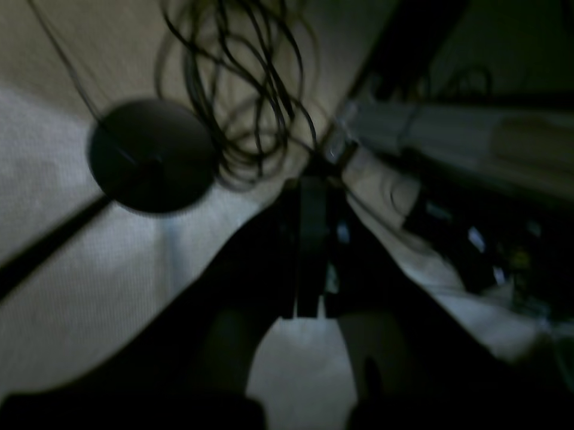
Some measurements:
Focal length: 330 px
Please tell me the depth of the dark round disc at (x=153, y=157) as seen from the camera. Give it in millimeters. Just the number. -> 706
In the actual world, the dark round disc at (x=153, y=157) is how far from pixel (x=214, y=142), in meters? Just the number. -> 0.128
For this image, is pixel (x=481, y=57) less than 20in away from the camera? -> no
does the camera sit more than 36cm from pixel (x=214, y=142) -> yes
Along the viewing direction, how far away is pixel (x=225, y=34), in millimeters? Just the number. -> 675
